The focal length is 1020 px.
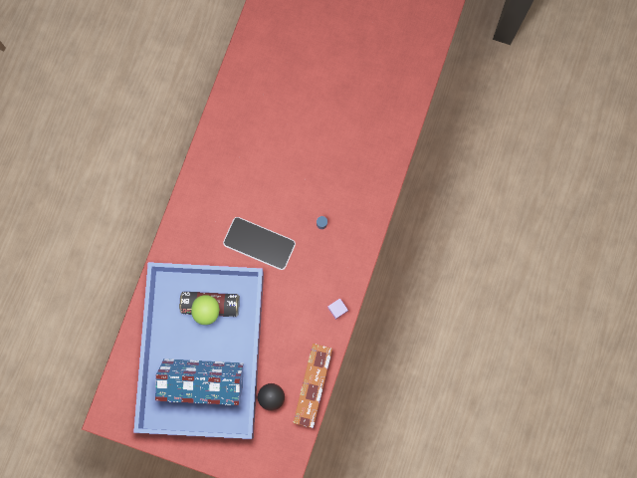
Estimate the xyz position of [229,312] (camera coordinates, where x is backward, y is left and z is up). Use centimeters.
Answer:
(-232.0, 20.3, -16.7)

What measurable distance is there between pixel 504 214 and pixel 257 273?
107.3 cm

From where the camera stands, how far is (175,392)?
222.8 centimetres

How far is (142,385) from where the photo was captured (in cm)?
227.7

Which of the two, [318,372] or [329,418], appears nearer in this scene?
[318,372]

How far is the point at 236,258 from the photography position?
2.39 metres

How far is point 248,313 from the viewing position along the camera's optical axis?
7.764 ft

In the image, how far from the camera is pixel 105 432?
2.32m

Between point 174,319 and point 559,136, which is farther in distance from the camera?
point 559,136

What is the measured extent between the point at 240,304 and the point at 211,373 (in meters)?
0.20

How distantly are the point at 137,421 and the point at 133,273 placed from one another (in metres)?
0.90

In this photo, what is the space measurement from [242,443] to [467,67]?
4.887 feet

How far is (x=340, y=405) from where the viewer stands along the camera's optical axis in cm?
301.2

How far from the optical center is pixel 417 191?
3.13 metres

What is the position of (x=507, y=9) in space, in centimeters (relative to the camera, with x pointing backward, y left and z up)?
(-298.9, -55.3, 67.3)

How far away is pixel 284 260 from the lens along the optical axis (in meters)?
2.38

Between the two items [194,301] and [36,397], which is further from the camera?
[36,397]
